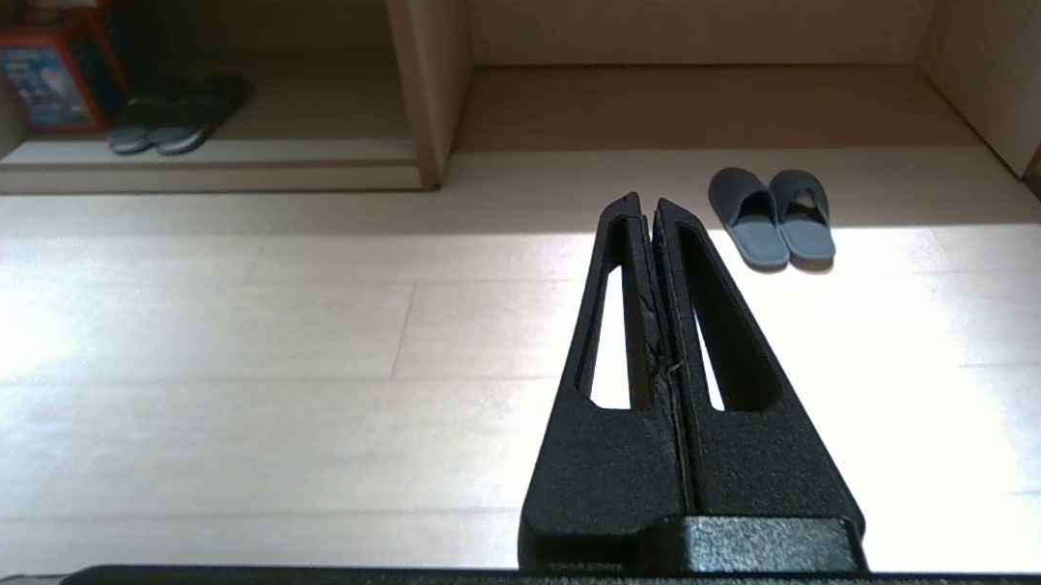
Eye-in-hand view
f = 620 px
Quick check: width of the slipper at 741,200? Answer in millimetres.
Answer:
about 98 millimeters
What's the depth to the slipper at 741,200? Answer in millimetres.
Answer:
about 1119 millimeters
